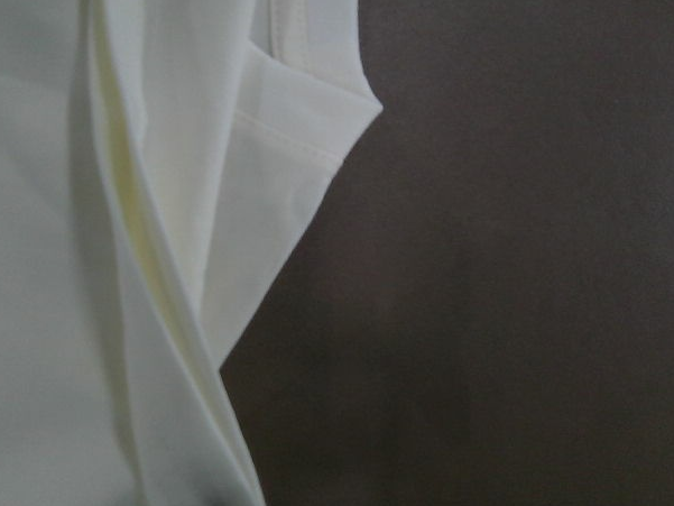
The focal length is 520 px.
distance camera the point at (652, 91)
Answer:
206 millimeters
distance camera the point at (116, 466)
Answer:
139 millimeters
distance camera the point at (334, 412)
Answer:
160 millimeters
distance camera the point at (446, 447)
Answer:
170 millimeters
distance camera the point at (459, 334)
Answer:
174 millimeters
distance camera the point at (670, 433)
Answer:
198 millimeters
